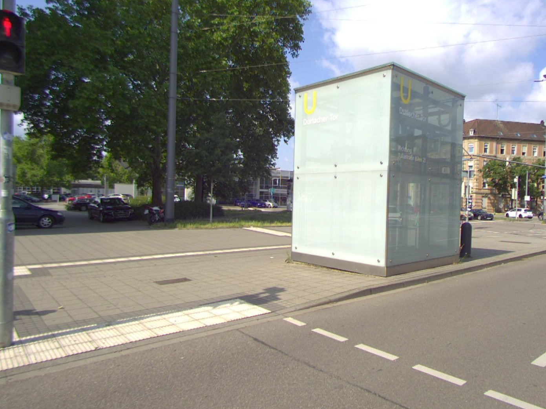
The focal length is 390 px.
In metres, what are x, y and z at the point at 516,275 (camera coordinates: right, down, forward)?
(5.49, 1.55, 8.37)

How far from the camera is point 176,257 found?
10282mm

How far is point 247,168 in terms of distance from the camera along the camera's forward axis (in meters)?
41.7

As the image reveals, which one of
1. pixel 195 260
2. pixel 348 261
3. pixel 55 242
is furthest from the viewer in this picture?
pixel 55 242

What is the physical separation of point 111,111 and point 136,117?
1.34m

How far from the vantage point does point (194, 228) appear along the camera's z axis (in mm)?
17460

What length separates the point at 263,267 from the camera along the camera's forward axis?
351 inches

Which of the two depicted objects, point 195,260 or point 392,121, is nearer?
point 392,121

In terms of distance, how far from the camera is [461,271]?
28.7ft

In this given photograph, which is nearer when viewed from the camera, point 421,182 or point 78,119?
point 421,182

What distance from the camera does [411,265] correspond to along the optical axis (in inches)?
322

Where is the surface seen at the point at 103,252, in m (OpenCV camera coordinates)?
(-4.48, 1.22, 10.72)

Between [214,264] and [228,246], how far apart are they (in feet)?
9.24

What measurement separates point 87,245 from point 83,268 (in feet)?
11.1

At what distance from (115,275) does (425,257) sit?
259 inches

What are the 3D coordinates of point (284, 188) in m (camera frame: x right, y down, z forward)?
(0.30, -0.37, 9.40)

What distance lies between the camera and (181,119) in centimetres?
2662

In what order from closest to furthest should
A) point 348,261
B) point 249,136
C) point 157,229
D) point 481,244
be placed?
point 348,261, point 481,244, point 157,229, point 249,136

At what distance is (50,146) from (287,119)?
1959 centimetres

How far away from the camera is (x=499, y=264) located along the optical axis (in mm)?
10233

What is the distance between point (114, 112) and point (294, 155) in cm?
1461

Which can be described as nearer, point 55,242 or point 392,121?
point 392,121

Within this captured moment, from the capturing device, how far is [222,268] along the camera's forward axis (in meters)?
8.81
